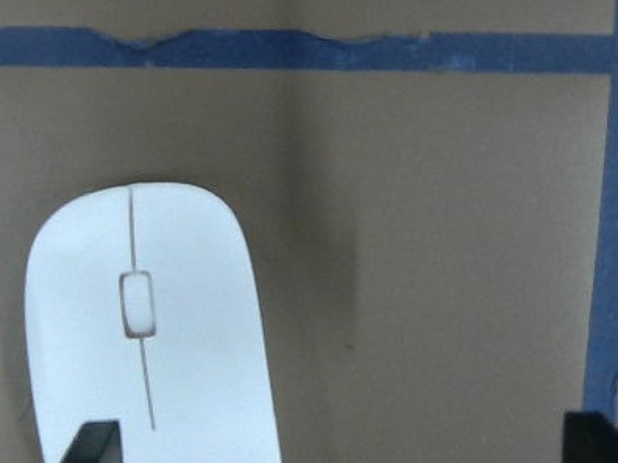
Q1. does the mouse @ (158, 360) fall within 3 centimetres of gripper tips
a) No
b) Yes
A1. a

